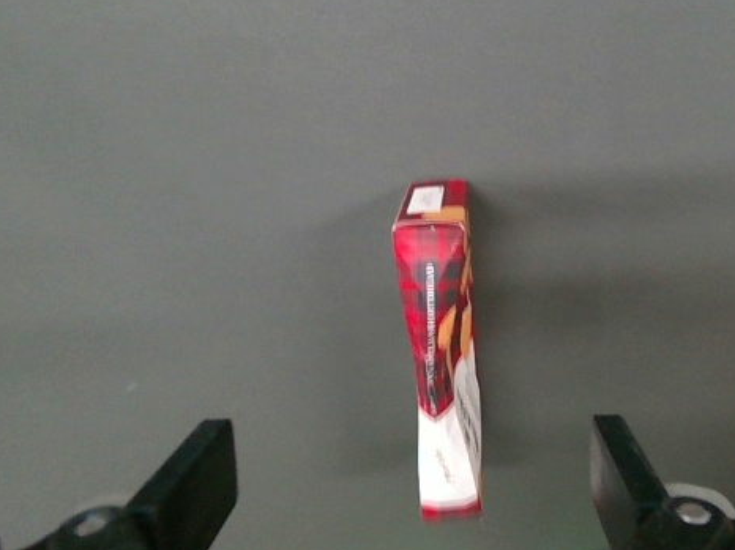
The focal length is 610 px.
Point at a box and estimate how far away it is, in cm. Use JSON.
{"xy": [445, 345], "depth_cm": 34.1}
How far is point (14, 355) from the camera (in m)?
0.476
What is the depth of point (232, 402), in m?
0.490
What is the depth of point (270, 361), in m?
0.479
